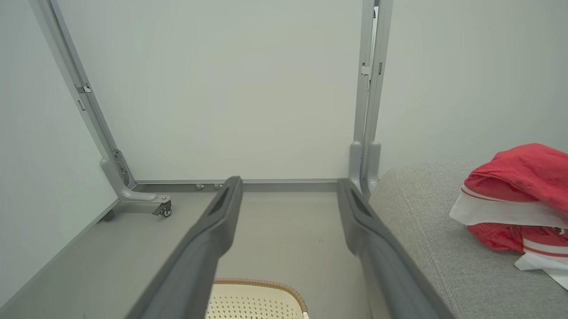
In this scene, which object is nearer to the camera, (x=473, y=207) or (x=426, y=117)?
(x=473, y=207)

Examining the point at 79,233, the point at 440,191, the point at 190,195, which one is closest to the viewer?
the point at 440,191

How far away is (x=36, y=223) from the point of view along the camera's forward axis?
628 mm

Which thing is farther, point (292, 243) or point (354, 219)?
point (292, 243)

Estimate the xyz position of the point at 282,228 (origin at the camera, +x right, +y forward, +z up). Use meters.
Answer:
(-0.006, 0.834, -0.243)

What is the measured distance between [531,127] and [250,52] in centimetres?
95.8

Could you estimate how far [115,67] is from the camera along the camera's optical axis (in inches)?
31.78

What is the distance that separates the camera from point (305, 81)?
0.783 meters

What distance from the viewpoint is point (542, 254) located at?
24.7 cm

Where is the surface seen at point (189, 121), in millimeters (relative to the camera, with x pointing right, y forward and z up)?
(-356, 885, 141)

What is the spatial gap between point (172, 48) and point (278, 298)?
0.794 m

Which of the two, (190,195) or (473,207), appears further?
(190,195)

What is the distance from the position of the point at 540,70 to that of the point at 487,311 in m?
0.835

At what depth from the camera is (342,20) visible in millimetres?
694

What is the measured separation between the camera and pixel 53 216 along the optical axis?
2.210ft

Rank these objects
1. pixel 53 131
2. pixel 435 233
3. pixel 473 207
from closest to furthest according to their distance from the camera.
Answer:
pixel 473 207, pixel 435 233, pixel 53 131

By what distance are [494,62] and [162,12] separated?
3.328ft

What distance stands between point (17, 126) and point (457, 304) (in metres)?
0.993

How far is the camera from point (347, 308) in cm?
57.4

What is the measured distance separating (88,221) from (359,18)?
110.0 cm

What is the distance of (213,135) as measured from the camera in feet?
2.966

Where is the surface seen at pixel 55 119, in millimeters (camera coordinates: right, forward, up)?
(-695, 689, 123)

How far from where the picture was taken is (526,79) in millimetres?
704
